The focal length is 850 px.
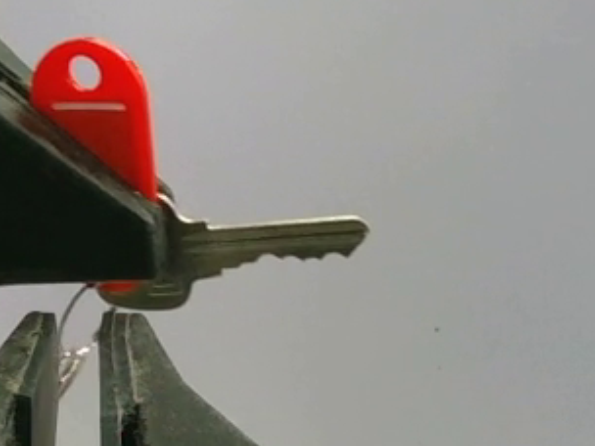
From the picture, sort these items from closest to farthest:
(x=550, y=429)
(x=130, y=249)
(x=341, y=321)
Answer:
(x=130, y=249) → (x=550, y=429) → (x=341, y=321)

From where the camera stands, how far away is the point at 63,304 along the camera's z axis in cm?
81.8

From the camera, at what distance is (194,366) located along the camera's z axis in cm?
77.9

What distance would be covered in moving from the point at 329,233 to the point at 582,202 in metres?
0.58

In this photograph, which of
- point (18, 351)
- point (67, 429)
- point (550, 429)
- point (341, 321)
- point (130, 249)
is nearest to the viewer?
point (18, 351)

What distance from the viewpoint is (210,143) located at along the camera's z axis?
31.22 inches

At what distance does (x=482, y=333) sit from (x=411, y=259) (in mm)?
80

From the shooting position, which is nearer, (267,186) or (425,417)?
(425,417)

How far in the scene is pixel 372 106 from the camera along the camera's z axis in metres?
0.76

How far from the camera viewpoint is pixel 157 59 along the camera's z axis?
0.82 meters

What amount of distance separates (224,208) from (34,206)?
2.096 feet

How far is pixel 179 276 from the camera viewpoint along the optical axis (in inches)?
6.32

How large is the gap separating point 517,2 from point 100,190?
0.65 meters

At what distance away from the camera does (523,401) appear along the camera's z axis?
2.325 ft

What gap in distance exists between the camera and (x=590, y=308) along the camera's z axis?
70.2 cm

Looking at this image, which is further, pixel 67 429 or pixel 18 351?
pixel 67 429

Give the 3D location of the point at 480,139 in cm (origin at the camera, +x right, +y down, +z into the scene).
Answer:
(14.3, -6.7, 73.1)

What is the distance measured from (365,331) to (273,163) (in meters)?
0.17

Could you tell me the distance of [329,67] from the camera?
2.526 ft

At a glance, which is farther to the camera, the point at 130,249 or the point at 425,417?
the point at 425,417

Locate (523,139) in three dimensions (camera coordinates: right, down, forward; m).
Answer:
(0.174, -0.066, 0.723)

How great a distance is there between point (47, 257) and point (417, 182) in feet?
2.00

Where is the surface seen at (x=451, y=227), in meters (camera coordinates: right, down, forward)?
(0.120, 0.004, 0.732)
